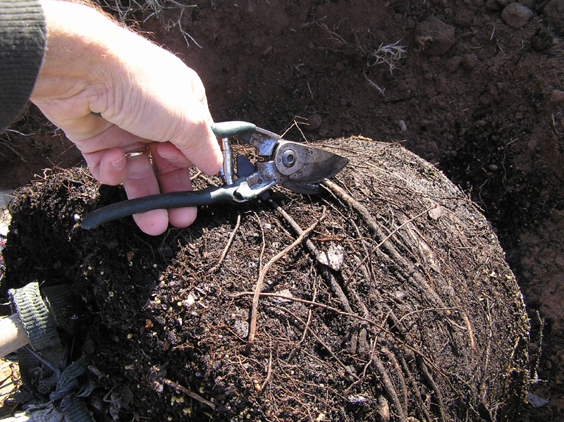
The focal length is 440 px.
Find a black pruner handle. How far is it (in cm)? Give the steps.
Position in the image: (158, 203)
Endpoints: (80, 223), (237, 188)
Size in the image = sqrt((237 - 80)^2 + (223 - 188)^2) = 161 px
Actual size ≈ 10.8 cm
Distance = focal length * actual size / size in the image = 440 * 10.8 / 161 = 29.5 cm
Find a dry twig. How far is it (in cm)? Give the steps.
Position in the image: (264, 273)
Endpoints: (246, 351), (323, 207)
Size in the image = sqrt((323 - 246)^2 + (351 - 207)^2) = 163 px
Actual size ≈ 11.0 cm
Distance = focal length * actual size / size in the image = 440 * 11.0 / 163 = 29.7 cm
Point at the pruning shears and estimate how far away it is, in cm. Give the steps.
Position in the image: (245, 179)
Endpoints: (84, 217), (345, 158)
Size in the image = sqrt((345 - 84)^2 + (217 - 158)^2) = 268 px
Actual size ≈ 20.4 cm
Distance = focal length * actual size / size in the image = 440 * 20.4 / 268 = 33.5 cm
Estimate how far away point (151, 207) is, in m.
0.298
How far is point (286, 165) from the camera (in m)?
0.339
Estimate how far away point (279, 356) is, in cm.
29.0
